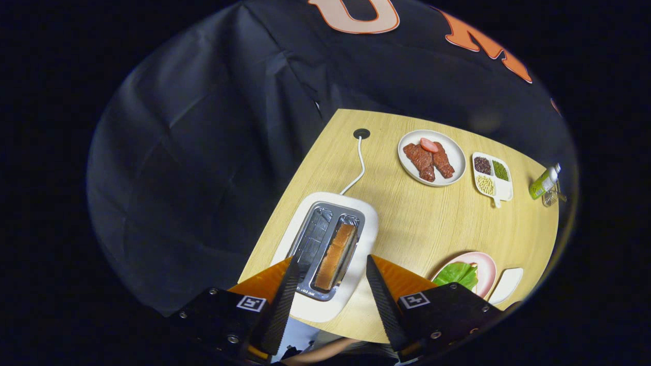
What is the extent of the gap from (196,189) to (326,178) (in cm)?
51.1

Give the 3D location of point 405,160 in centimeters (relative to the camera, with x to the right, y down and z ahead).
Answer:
(21.9, -7.4, 42.9)

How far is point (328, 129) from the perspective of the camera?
0.592m

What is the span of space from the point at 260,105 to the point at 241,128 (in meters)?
0.155

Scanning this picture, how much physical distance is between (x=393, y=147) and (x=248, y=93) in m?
0.647

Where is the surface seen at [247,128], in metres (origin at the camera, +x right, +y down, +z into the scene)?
(-0.349, -0.282, 0.664)

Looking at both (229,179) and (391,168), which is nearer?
(391,168)

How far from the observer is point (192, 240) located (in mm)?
506

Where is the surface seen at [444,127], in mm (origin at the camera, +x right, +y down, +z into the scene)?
(420, -234, 464)

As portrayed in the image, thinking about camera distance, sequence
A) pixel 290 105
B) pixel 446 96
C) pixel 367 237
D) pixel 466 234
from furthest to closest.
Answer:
pixel 290 105 > pixel 446 96 > pixel 466 234 > pixel 367 237

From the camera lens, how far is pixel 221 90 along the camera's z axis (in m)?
0.479

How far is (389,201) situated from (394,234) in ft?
0.314

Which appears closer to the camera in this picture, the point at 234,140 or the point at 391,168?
the point at 391,168

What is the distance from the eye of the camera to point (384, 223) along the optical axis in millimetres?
364

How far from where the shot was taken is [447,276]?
228 mm

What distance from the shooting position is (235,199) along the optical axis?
689mm

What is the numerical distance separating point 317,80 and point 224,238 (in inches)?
38.15

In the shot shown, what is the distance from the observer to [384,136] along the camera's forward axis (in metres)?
0.506

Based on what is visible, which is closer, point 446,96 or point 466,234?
point 466,234

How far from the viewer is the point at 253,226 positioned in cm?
79.2

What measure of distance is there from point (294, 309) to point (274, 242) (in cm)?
25.7

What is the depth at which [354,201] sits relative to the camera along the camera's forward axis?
23.4 centimetres

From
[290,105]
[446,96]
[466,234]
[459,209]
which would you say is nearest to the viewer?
[466,234]
